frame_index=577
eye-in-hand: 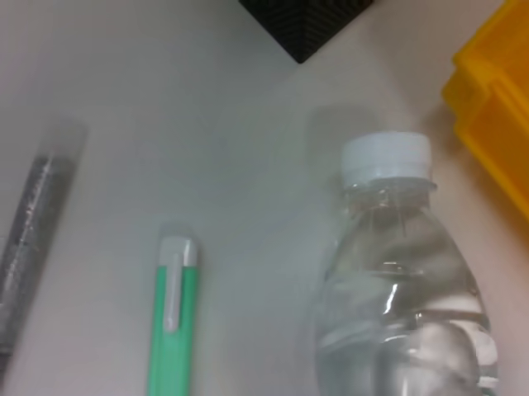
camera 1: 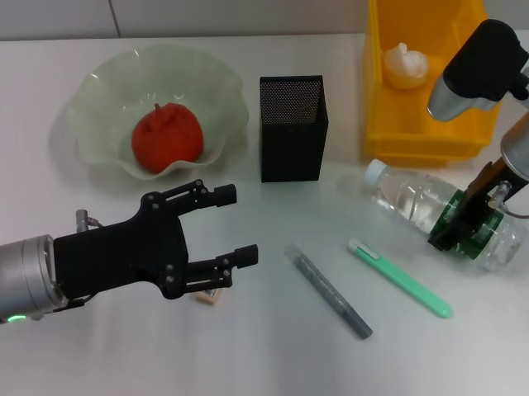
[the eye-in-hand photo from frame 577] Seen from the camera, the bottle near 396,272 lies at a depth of 17 cm.
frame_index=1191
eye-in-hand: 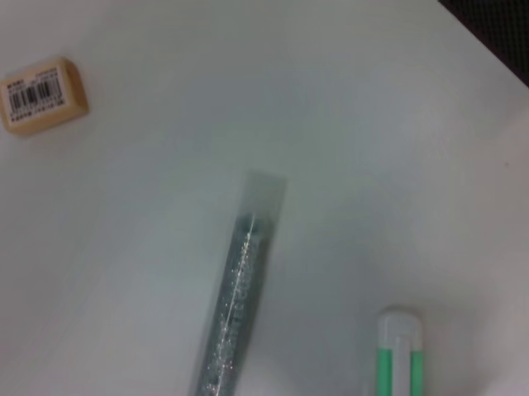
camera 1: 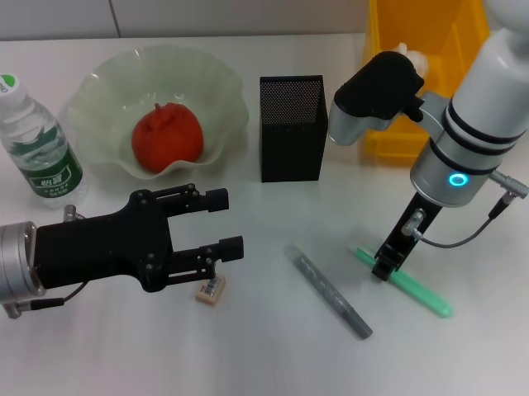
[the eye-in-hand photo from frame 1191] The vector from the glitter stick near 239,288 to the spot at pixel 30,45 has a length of 14 cm.
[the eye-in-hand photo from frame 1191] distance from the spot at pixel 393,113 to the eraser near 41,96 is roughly 14 cm
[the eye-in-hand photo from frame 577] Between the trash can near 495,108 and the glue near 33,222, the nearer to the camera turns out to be the trash can.
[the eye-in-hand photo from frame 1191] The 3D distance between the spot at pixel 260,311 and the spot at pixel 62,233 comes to 9 cm.
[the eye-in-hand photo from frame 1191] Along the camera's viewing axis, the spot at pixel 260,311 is 19 cm out.
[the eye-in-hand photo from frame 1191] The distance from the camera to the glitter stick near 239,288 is 18 cm.
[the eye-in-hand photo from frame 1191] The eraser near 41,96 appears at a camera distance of 20 cm.
